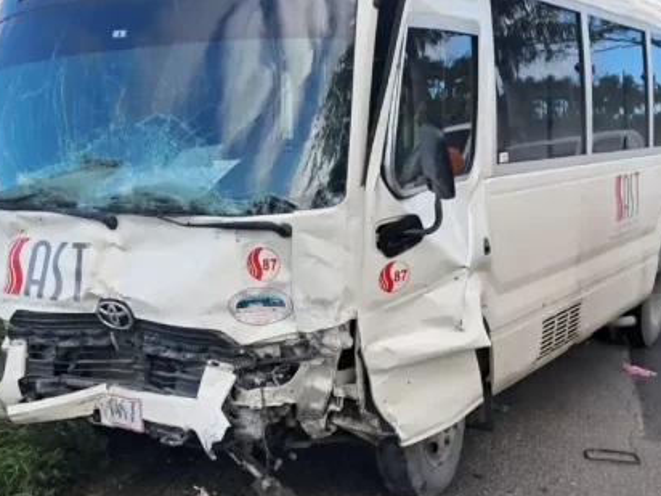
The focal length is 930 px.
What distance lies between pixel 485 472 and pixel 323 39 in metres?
2.56

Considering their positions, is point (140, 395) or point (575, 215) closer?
point (140, 395)

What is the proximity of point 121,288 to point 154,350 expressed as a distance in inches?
11.8

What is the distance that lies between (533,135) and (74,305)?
270 cm

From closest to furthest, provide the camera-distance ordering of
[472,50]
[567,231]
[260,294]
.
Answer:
1. [260,294]
2. [472,50]
3. [567,231]

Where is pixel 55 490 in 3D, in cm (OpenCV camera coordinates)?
(-138, 122, 451)

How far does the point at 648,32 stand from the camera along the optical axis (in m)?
7.44

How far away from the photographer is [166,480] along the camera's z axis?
482cm

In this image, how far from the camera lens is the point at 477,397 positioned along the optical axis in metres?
4.49

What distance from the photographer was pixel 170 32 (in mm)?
4000

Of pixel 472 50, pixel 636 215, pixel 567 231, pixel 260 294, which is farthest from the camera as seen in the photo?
pixel 636 215

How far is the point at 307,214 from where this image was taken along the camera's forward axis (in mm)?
3585

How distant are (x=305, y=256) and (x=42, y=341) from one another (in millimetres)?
1352

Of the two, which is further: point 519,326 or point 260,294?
point 519,326

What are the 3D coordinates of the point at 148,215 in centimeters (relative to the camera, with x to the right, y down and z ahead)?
(-75, -13, 377)

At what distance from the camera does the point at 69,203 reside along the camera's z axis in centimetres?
397

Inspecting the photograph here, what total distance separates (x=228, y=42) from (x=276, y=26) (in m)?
0.21

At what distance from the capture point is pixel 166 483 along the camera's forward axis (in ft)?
15.7

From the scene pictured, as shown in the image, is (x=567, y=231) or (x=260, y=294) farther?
(x=567, y=231)

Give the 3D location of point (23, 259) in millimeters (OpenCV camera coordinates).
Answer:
(-1376, 48, 4065)

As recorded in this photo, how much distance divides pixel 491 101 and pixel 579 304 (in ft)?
6.44

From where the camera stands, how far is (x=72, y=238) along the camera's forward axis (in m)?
3.94

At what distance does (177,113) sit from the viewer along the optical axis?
3897 millimetres
